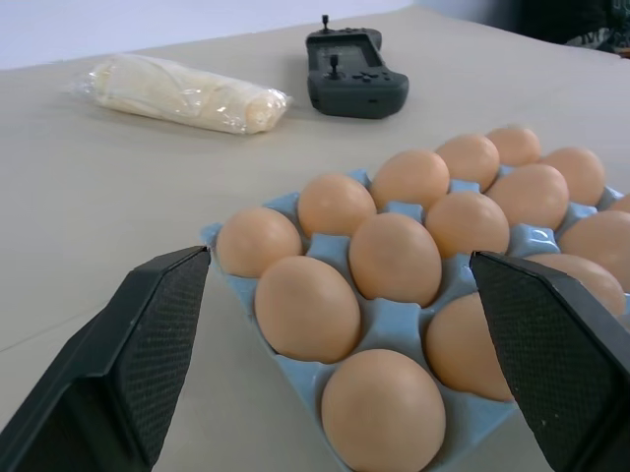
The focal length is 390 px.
Question: Which sits in front relative to the camera, the point at (x=206, y=100) or the light blue moulded egg carton located at (x=389, y=324)? Reply in plain English.
Answer: The light blue moulded egg carton located at (x=389, y=324) is nearer the lens.

Question: Which sits in front relative to the camera, the point at (x=518, y=173) or the point at (x=130, y=430)? Reply in plain English.
Answer: The point at (x=130, y=430) is nearer the lens.

Question: Which sits in front relative to the camera, the point at (x=331, y=397) or the point at (x=134, y=449)? Reply in plain English.
Answer: The point at (x=134, y=449) is nearer the lens.

Question: Which sits in front relative to the camera, the point at (x=352, y=43) or the point at (x=379, y=64)? Reply in plain English.
Answer: The point at (x=379, y=64) is nearer the lens.

Question: In the actual world, the light blue moulded egg carton located at (x=389, y=324) is how far from the point at (x=134, y=449), in centimeters? Reply in plain English.
Answer: Just about 9.9 centimeters.

